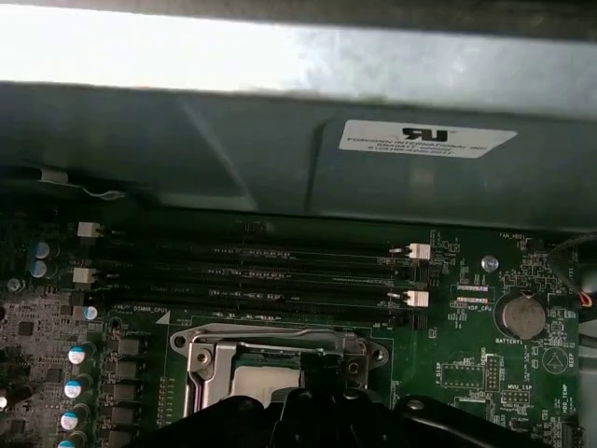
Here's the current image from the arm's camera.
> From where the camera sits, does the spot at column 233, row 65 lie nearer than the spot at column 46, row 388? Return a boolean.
True
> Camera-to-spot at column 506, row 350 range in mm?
175
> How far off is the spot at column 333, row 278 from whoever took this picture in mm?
176
